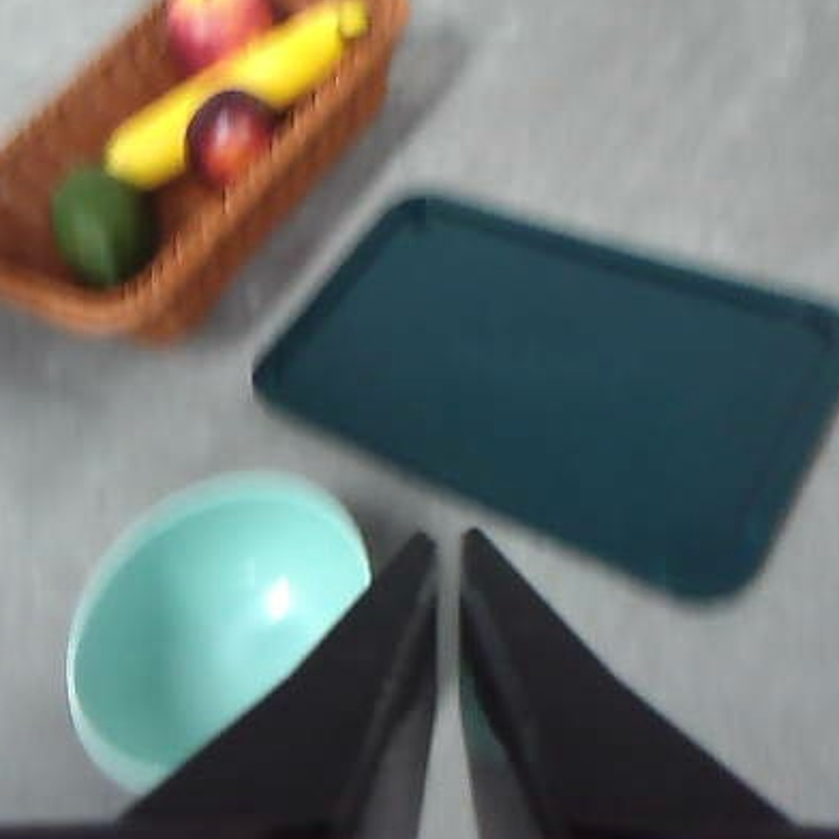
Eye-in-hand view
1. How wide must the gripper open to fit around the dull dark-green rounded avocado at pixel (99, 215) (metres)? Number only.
0.056
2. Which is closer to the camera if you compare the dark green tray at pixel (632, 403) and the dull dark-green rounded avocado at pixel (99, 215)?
dark green tray
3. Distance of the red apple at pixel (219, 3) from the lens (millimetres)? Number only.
606
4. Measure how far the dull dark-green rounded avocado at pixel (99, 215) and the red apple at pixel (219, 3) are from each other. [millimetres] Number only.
166
